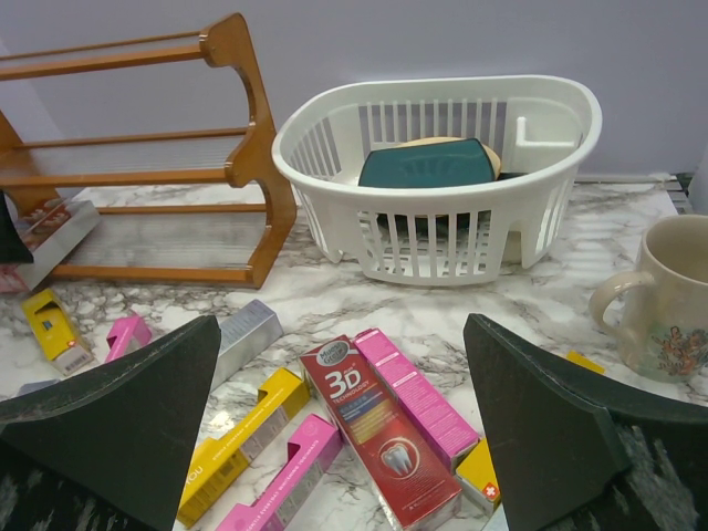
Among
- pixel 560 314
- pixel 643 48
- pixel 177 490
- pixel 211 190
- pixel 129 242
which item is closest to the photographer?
pixel 177 490

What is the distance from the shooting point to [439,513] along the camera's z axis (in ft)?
1.078

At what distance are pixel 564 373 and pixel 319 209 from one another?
1.491 ft

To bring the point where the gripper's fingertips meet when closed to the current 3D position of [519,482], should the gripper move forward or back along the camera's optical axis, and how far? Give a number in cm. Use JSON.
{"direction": "back", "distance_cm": 4.9}

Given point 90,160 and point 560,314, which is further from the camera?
point 90,160

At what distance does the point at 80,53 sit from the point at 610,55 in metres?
0.675

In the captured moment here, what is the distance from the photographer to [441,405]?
1.284 ft

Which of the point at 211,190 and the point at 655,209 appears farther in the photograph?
the point at 211,190

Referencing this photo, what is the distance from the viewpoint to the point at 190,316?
0.583 m

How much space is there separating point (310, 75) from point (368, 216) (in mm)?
365

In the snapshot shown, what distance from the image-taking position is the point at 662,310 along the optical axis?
1.174ft

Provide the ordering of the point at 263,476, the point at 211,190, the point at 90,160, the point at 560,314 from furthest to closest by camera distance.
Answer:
the point at 211,190
the point at 90,160
the point at 560,314
the point at 263,476

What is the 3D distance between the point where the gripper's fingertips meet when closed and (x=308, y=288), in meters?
0.447

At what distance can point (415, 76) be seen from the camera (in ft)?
2.235

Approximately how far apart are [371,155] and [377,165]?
38 millimetres

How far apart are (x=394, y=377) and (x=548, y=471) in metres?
0.340

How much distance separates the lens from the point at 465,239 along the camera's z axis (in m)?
0.489

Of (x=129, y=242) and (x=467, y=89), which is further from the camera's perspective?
(x=129, y=242)

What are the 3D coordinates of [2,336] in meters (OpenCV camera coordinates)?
(-0.503, 0.098, 0.610)

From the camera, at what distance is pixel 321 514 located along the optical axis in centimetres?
37.1

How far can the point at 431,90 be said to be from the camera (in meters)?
0.671

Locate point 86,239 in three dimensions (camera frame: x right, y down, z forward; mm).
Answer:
(-485, -51, 773)

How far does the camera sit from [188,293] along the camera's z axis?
621 mm

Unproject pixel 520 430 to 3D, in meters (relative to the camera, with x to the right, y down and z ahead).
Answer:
(0.038, 0.037, 0.099)

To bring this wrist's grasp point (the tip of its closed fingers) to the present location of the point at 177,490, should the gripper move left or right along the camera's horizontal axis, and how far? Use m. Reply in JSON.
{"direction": "left", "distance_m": 0.042}

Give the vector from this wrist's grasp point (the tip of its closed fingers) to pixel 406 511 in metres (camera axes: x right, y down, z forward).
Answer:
(0.043, 0.161, 0.171)

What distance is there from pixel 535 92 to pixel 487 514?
21.83 inches
